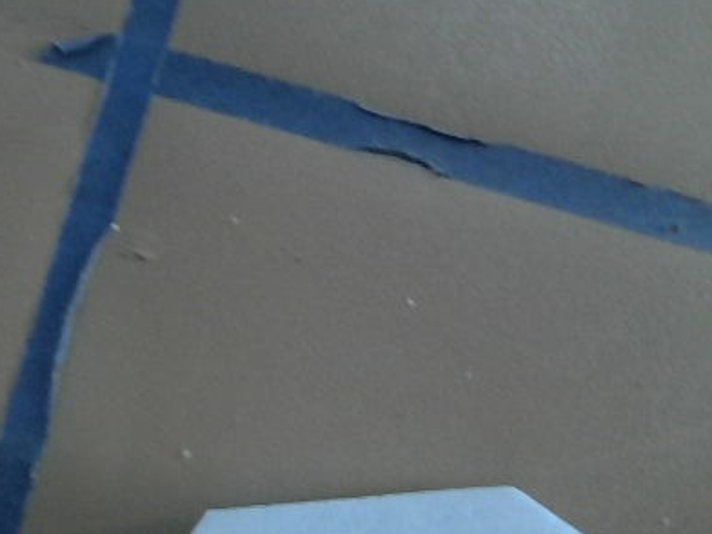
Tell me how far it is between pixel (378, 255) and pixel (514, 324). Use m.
Around 0.031 m, point to point.
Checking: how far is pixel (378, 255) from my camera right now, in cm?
Roughly 17.2 cm from the viewpoint.
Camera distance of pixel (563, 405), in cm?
Somewhere near 17.1 cm.
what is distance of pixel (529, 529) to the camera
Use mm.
Around 129 mm.
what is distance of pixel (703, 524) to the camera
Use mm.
Somewhere near 170 mm.
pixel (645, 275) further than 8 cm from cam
yep
